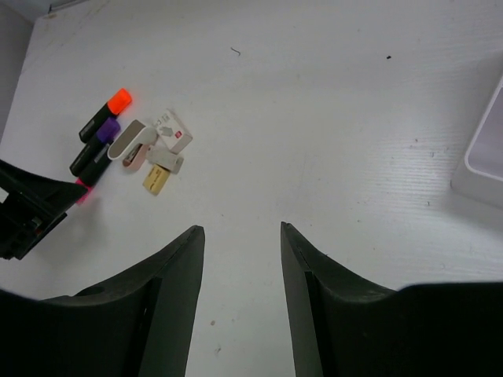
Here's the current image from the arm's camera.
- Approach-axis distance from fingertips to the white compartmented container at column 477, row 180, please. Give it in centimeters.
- That'd be 6cm.
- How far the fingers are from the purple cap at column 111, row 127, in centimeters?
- 37cm in a straight line.
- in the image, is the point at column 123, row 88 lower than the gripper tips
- No.
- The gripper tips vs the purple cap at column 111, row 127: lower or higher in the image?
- In the image, the gripper tips appear lower than the purple cap at column 111, row 127.
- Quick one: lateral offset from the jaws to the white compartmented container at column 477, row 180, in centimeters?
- 16cm to the right, roughly.
